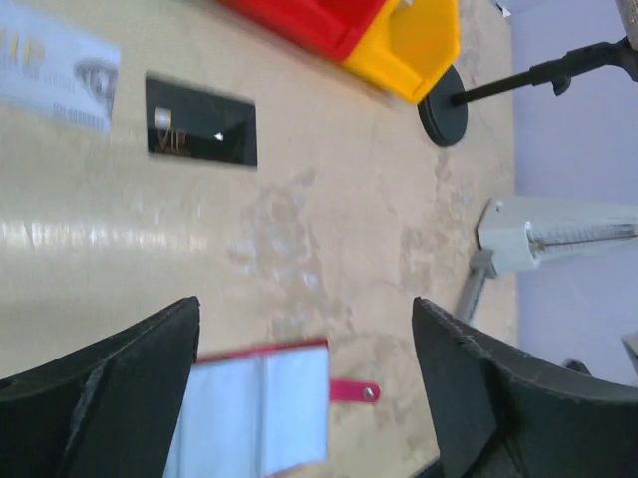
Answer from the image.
Operator: For the dark card located at (193, 123) to be deleted by the crop, which half of the frame should be trimmed off, left or right?
Robot: left
Operator: Nudge the dark card located at (193, 123) a little rightward in the picture: are the silvery-grey card located at (58, 70) and the dark card located at (193, 123) then further apart or closer together?
Robot: further apart
